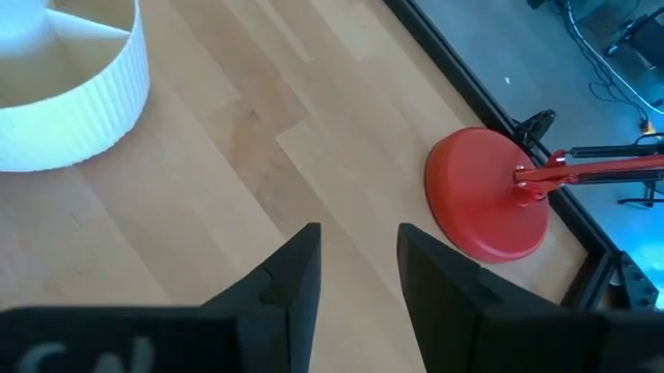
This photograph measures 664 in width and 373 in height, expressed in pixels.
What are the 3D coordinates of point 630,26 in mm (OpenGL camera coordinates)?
(2262, 1201, -2492)

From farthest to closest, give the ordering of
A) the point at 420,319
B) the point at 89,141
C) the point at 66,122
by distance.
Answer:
1. the point at 89,141
2. the point at 66,122
3. the point at 420,319

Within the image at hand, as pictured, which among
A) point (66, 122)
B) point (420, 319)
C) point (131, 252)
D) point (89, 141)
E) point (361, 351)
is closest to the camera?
point (420, 319)

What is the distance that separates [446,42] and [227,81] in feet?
0.91

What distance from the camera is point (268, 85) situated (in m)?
0.33

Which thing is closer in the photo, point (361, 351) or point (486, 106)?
point (361, 351)

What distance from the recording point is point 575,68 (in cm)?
224.9

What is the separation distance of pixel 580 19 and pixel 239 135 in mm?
3089

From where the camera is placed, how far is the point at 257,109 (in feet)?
1.03

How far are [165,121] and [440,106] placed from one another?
0.979ft

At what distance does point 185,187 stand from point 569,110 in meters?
2.46

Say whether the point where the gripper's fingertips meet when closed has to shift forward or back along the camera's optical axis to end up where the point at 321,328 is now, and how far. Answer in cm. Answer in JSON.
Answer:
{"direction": "forward", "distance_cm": 15.9}

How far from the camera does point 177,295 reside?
0.795 feet

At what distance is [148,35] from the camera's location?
300mm

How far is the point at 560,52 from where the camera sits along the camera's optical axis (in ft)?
7.39

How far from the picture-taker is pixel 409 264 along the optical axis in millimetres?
94

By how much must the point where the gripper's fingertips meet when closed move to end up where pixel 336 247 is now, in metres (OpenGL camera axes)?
(-0.002, -0.034, -0.188)

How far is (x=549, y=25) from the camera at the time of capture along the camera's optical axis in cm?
230.5

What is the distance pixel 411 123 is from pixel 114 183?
291mm

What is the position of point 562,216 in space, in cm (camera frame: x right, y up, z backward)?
(28.9, -3.5, -41.0)

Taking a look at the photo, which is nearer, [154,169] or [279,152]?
[154,169]

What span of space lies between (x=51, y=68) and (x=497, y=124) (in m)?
0.43

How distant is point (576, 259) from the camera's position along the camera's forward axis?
1.307 feet

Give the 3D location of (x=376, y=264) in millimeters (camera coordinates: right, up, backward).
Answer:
(44, -70, -304)

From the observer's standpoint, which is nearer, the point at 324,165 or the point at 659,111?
the point at 324,165

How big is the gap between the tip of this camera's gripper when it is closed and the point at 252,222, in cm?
18.4

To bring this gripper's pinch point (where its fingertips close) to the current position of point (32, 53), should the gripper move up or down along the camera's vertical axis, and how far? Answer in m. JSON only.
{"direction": "up", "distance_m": 0.094}
